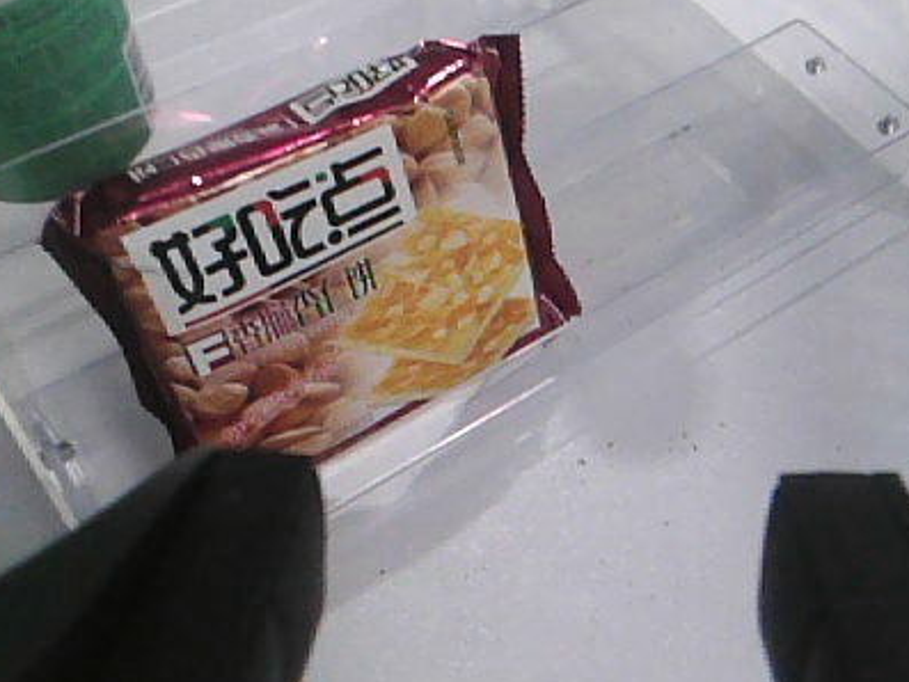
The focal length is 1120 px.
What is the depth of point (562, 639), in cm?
35.8
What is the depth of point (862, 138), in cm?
49.3
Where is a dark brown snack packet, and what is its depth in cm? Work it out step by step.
Pixel: (326, 262)
Edge pixels: (127, 355), (532, 178)
Span in the image = √((532 - 127)² + (355 - 178)²) = 442 px
Physical span ≈ 13.6 cm
Depth = focal length × physical span / span in the image = 1120 × 13.6 / 442 = 34.5 cm
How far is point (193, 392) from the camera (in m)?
0.328
